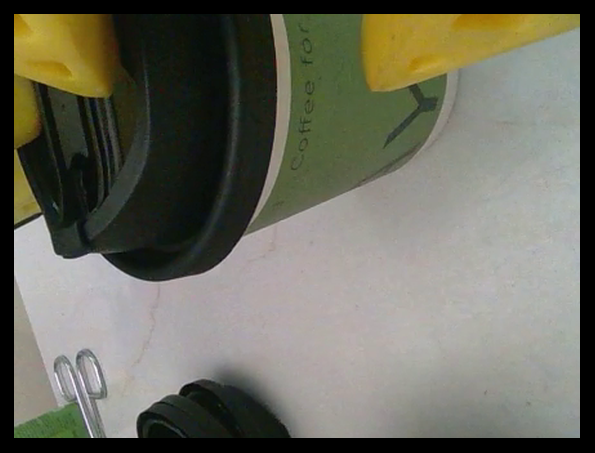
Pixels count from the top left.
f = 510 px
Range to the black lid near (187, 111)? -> 8.8 centimeters
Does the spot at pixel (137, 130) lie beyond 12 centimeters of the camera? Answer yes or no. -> no
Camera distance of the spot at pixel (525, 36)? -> 7.6 centimeters
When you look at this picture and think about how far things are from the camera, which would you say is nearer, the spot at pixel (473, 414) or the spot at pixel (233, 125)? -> the spot at pixel (233, 125)
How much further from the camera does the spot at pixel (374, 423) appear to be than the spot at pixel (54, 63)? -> 14.9 centimeters
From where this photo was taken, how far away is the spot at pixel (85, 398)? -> 45.5 centimeters
